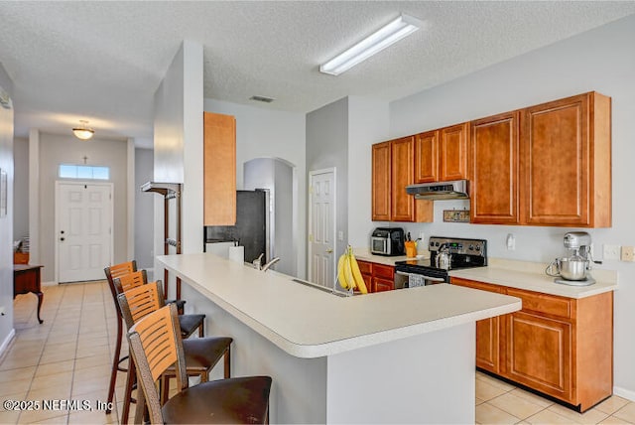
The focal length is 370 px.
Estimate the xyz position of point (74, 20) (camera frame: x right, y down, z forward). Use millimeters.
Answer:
(-1918, -1518, 2955)

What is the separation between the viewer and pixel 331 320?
1380 millimetres

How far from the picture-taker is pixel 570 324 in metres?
2.65

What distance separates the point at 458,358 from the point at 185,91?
3.03 metres

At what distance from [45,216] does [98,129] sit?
202cm

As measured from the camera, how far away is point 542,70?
3434 mm

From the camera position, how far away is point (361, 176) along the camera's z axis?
504 centimetres

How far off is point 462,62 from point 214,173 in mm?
2707

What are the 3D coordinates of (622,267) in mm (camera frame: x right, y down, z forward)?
(2352, 424, 2881)

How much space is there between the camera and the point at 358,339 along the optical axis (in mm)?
1215

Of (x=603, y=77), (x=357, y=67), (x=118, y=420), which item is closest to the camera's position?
(x=118, y=420)

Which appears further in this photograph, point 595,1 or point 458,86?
point 458,86

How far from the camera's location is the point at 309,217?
5.84 meters

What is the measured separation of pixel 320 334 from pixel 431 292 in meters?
0.88

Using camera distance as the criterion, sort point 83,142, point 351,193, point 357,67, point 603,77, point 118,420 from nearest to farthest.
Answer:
point 118,420, point 603,77, point 357,67, point 351,193, point 83,142

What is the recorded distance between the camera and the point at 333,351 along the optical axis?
1157 millimetres

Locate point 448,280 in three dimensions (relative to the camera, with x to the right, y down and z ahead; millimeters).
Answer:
(1210, 625, 3439)

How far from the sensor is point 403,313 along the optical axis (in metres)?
1.50

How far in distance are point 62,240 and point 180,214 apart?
5439 millimetres

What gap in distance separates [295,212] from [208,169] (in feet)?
7.85

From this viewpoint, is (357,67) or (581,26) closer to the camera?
(581,26)

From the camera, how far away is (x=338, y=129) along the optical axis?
5.13 metres
